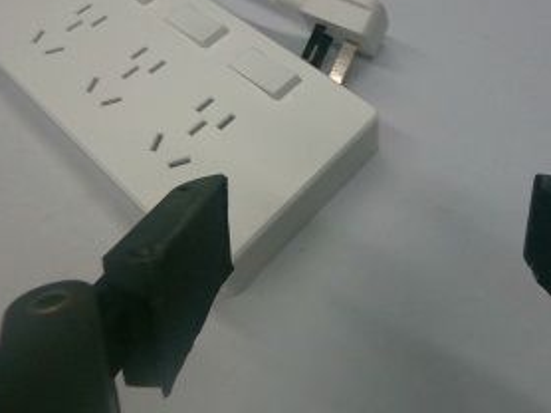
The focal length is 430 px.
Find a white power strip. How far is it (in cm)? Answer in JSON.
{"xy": [183, 100], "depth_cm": 17.1}
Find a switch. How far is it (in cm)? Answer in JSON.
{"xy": [270, 76], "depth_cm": 17.2}
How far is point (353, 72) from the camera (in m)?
0.208
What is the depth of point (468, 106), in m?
0.197
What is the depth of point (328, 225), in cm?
17.0
